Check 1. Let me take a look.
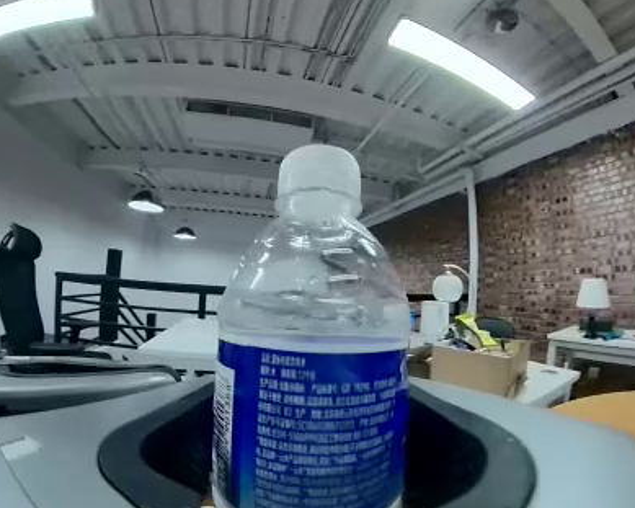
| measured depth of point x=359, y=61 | 1.84m |
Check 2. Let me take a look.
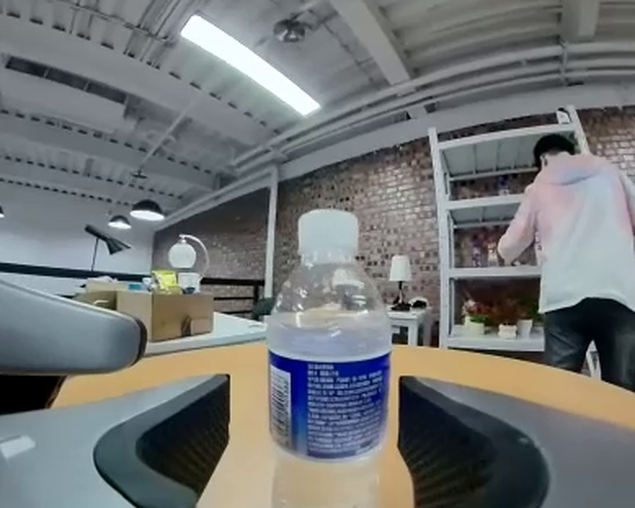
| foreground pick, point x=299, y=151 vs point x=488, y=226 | point x=488, y=226 |
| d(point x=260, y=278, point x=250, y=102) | 2.29m |
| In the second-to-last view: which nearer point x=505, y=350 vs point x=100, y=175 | point x=505, y=350 |
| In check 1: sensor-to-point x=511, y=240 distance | 2.27m |
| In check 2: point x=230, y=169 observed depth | 3.59m |
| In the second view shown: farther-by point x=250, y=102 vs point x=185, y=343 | 1.90m |
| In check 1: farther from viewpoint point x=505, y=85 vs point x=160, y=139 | point x=160, y=139 |
